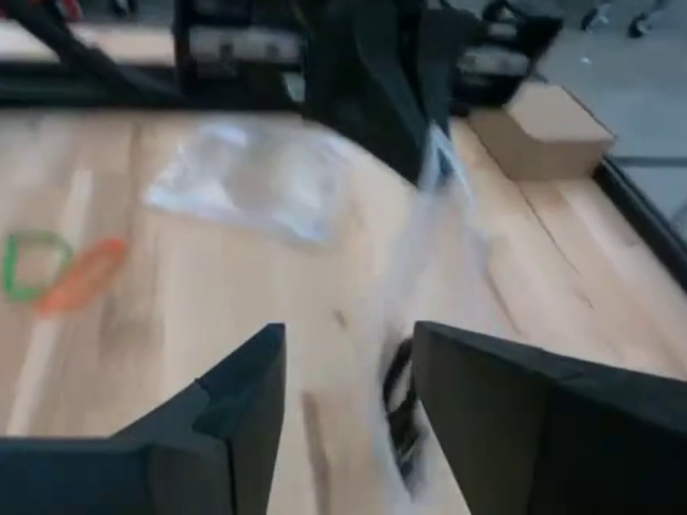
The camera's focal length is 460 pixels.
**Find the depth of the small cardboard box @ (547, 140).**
46.0 cm

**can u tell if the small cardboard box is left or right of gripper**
right

